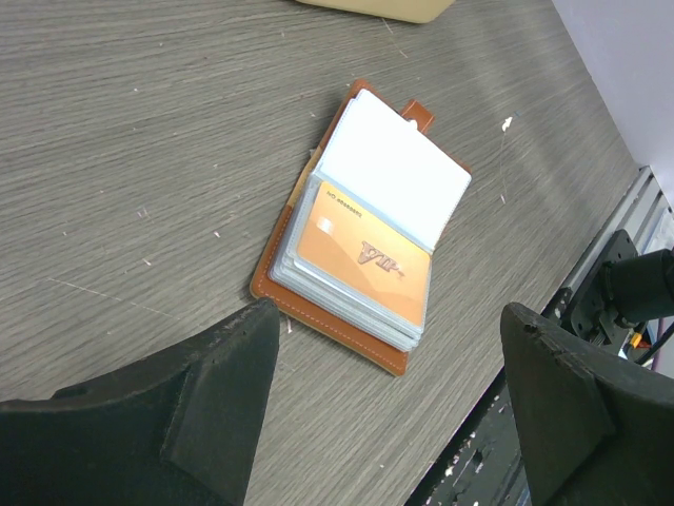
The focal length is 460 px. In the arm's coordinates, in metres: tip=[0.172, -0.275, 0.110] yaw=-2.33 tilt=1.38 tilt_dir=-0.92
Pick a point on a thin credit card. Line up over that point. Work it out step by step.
Thin credit card: pixel (351, 245)
Where the gripper would land: (262, 361)
Offset right in the picture ≈ 0.032 m
Offset up in the picture ≈ 0.065 m
Picture right, in the arm's axes = (cos(yaw), sin(yaw)) = (cos(-2.33), sin(-2.33)) = (-0.688, -0.725)
Picture up, in the arm's axes = (-sin(yaw), cos(yaw)) = (0.725, -0.688)
Move = offset right · picture right + offset up · picture up = 0.032 · (-0.688, -0.725) + 0.065 · (0.725, -0.688) = (0.025, -0.068) m
Goal = tip + move = (0.172, -0.275) + (0.025, -0.068) = (0.197, -0.343) m
Length of the move = √(0.025² + (-0.068)²) = 0.072 m
Lined up to begin with (within 0.02 m)? 0.072 ≥ 0.02, so no
